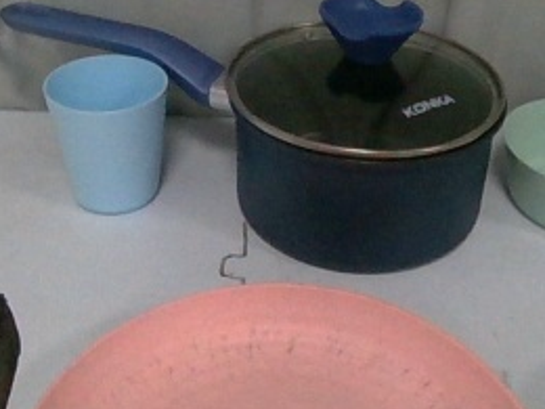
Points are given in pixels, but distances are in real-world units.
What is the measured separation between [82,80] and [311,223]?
7.03 inches

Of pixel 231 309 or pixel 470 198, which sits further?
pixel 470 198

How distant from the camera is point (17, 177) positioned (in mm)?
578

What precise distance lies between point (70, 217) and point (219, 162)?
0.113 meters

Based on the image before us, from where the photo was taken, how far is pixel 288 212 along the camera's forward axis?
0.500 metres

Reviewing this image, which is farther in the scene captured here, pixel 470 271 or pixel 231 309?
pixel 470 271

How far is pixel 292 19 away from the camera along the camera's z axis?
57.3 cm

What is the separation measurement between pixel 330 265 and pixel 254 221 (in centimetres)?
5.7

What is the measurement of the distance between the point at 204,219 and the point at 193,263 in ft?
0.138

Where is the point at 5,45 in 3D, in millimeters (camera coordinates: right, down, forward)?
(-193, -115, 594)

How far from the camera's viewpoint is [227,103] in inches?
21.21

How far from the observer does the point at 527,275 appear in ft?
1.682

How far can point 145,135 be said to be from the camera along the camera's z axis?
20.33 inches

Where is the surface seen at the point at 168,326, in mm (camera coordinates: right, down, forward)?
(-52, 61, 430)

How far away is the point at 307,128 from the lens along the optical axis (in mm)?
468

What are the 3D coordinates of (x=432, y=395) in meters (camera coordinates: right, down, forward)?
(0.077, 0.091, 0.414)

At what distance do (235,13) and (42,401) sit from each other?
299 millimetres

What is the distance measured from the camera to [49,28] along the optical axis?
1.819ft

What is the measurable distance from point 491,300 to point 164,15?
0.938ft

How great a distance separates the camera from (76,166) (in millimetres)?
525
